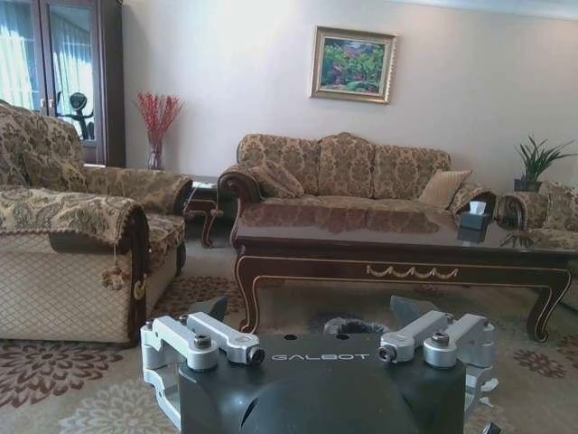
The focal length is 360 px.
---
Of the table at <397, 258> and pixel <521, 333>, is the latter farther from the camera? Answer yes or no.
yes
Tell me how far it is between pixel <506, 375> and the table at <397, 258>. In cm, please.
68 cm
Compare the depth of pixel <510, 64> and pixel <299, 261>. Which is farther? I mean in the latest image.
pixel <510, 64>
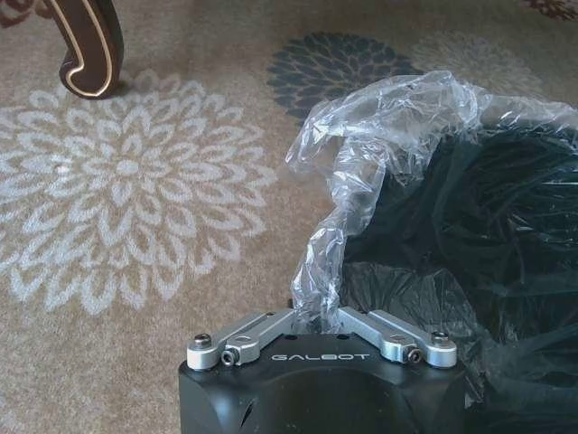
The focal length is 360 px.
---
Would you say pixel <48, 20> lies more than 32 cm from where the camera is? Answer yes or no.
yes
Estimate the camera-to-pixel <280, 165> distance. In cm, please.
59 cm
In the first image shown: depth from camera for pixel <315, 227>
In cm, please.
182 cm
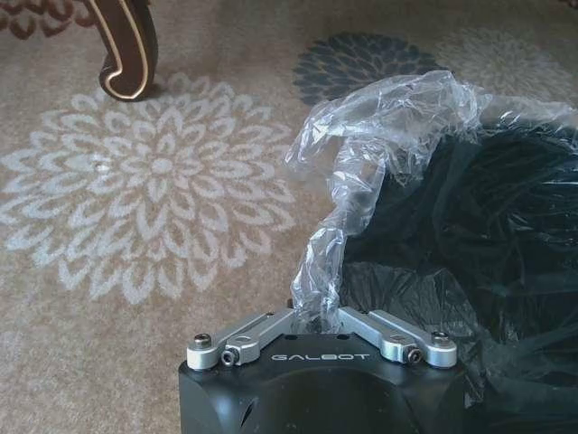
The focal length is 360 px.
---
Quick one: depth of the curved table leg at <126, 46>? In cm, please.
53 cm
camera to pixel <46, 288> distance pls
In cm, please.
44 cm
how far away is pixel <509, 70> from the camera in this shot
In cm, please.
83 cm
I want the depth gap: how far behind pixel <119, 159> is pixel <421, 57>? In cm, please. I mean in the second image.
29 cm
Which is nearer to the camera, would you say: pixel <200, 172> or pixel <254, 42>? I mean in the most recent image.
pixel <200, 172>
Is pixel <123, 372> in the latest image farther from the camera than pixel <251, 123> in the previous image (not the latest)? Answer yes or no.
no
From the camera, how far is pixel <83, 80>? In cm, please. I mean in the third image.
63 cm
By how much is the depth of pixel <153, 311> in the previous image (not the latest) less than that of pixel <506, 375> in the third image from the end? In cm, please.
110 cm
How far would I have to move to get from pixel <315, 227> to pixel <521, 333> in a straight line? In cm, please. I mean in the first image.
127 cm
